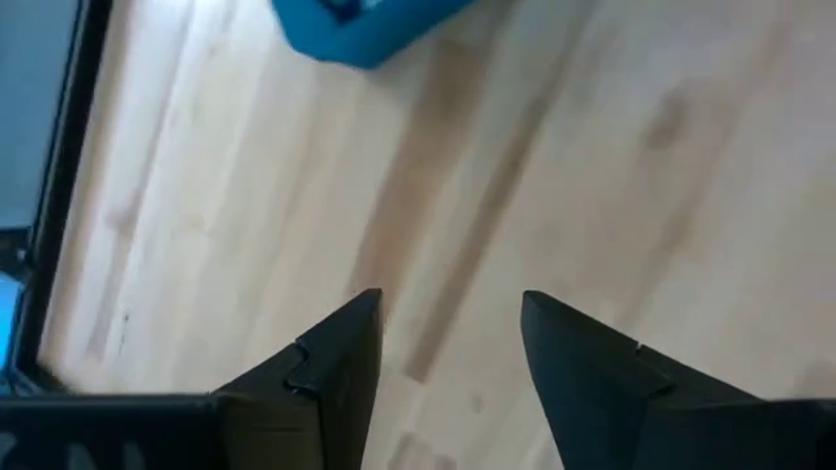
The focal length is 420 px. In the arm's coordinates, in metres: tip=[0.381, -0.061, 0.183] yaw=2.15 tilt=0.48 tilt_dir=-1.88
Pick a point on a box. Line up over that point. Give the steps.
Box: pixel (366, 26)
Where the gripper would land: (520, 272)
Gap right in the picture ≈ -0.077 m
Gap up in the picture ≈ 0.140 m
Picture right, in the arm's axes = (cos(yaw), sin(yaw)) = (cos(2.15), sin(2.15)) = (-0.547, 0.837)
Picture up, in the arm's axes = (-sin(yaw), cos(yaw)) = (-0.837, -0.547)
Move = gap right × picture right + gap up × picture up = -0.077 × (-0.547, 0.837) + 0.140 × (-0.837, -0.547) = (-0.075, -0.141) m
Target = tip + move = (0.381, -0.061) + (-0.075, -0.141) = (0.306, -0.202) m
Length of the move = √((-0.075)² + (-0.141)²) = 0.160 m
Already lined up (within 0.02 m)? 0.160 ≥ 0.02, so no
